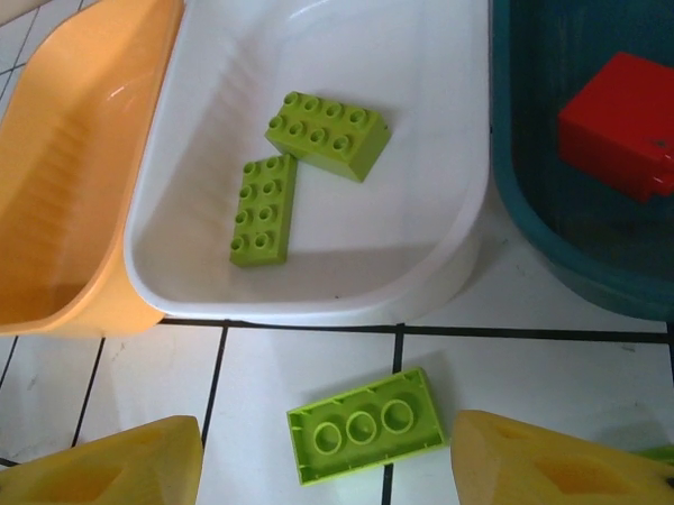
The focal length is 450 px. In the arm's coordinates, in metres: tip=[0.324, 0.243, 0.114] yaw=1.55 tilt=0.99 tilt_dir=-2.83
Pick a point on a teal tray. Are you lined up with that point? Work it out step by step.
Teal tray: at (539, 226)
Spot straight below the gripper: (431, 455)
Error right in the picture ≈ 0.052 m
Error up in the picture ≈ 0.055 m
Picture right, in the arm's axes = (cos(yaw), sin(yaw)) = (cos(1.55), sin(1.55)) = (0.021, 1.000)
Picture up, in the arm's axes = (-sin(yaw), cos(yaw)) = (-1.000, 0.021)
Move = error right · picture right + error up · picture up = 0.052 · (0.021, 1.000) + 0.055 · (-1.000, 0.021) = (-0.054, 0.053) m
Target = tip + move = (0.324, 0.243) + (-0.054, 0.053) = (0.270, 0.296) m
Distance to move = √((-0.054)² + 0.053²) = 0.076 m
Lined up (within 0.02 m)? 0.076 ≥ 0.02, so no
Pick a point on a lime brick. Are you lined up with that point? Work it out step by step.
Lime brick: at (364, 440)
Spot straight below the gripper: (431, 455)
Error right in the picture ≈ -0.027 m
Error up in the picture ≈ 0.007 m
Picture right, in the arm's axes = (cos(yaw), sin(yaw)) = (cos(1.55), sin(1.55)) = (0.021, 1.000)
Picture up, in the arm's axes = (-sin(yaw), cos(yaw)) = (-1.000, 0.021)
Move = error right · picture right + error up · picture up = -0.027 · (0.021, 1.000) + 0.007 · (-1.000, 0.021) = (-0.008, -0.027) m
Target = tip + move = (0.324, 0.243) + (-0.008, -0.027) = (0.316, 0.216) m
Distance to move = √((-0.008)² + (-0.027)²) = 0.028 m
Lined up (within 0.02 m)? 0.028 ≥ 0.02, so no
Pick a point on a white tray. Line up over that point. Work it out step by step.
White tray: at (404, 259)
Spot straight below the gripper: (431, 455)
Error right in the picture ≈ -0.003 m
Error up in the picture ≈ 0.086 m
Picture right, in the arm's axes = (cos(yaw), sin(yaw)) = (cos(1.55), sin(1.55)) = (0.021, 1.000)
Picture up, in the arm's axes = (-sin(yaw), cos(yaw)) = (-1.000, 0.021)
Move = error right · picture right + error up · picture up = -0.003 · (0.021, 1.000) + 0.086 · (-1.000, 0.021) = (-0.086, -0.001) m
Target = tip + move = (0.324, 0.243) + (-0.086, -0.001) = (0.238, 0.242) m
Distance to move = √((-0.086)² + (-0.001)²) = 0.086 m
Lined up already (within 0.02 m)? 0.086 ≥ 0.02, so no
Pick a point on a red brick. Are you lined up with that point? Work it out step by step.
Red brick: at (619, 124)
Spot straight below the gripper: (431, 455)
Error right in the picture ≈ 0.087 m
Error up in the picture ≈ 0.104 m
Picture right, in the arm's axes = (cos(yaw), sin(yaw)) = (cos(1.55), sin(1.55)) = (0.021, 1.000)
Picture up, in the arm's axes = (-sin(yaw), cos(yaw)) = (-1.000, 0.021)
Move = error right · picture right + error up · picture up = 0.087 · (0.021, 1.000) + 0.104 · (-1.000, 0.021) = (-0.102, 0.089) m
Target = tip + move = (0.324, 0.243) + (-0.102, 0.089) = (0.222, 0.332) m
Distance to move = √((-0.102)² + 0.089²) = 0.135 m
Lined up (within 0.02 m)? 0.135 ≥ 0.02, so no
